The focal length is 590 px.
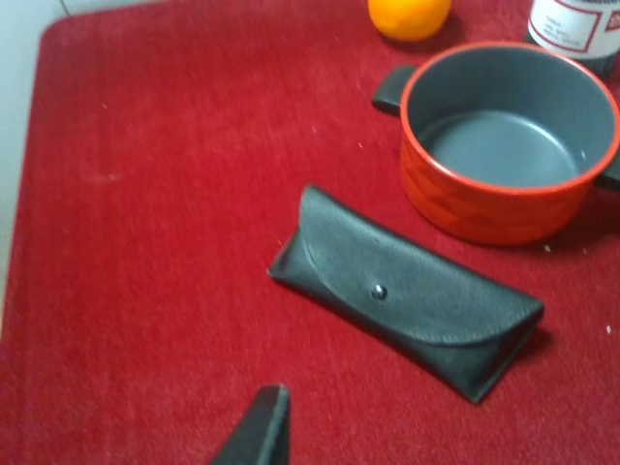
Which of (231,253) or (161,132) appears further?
(161,132)

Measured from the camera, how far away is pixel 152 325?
400 millimetres

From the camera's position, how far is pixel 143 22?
595 millimetres

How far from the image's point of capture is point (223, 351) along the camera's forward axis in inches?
15.23

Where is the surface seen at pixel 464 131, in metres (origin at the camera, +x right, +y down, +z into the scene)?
(0.121, -0.084, 0.480)

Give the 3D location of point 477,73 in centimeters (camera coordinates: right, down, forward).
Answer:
(12.5, -12.5, 45.7)

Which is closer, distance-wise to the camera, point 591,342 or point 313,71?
point 591,342

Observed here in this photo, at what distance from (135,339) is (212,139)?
7.33 inches

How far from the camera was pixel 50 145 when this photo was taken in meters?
0.501

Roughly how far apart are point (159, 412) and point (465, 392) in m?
0.188

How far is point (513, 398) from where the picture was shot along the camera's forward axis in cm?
36.0

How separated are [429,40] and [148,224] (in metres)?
0.310

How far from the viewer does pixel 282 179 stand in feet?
1.537

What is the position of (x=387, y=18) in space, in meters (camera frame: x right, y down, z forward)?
(0.063, -0.190, 0.520)

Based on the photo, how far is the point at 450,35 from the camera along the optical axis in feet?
1.824

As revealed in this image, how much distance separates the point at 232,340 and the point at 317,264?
2.99 inches

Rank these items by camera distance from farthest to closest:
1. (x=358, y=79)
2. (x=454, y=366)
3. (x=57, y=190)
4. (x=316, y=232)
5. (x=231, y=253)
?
(x=358, y=79)
(x=57, y=190)
(x=231, y=253)
(x=316, y=232)
(x=454, y=366)

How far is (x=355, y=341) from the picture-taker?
0.386 metres

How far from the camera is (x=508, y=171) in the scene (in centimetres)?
45.2

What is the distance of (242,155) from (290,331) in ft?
0.545

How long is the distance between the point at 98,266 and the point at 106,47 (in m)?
0.255

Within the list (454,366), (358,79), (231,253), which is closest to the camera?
(454,366)

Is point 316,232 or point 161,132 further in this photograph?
point 161,132
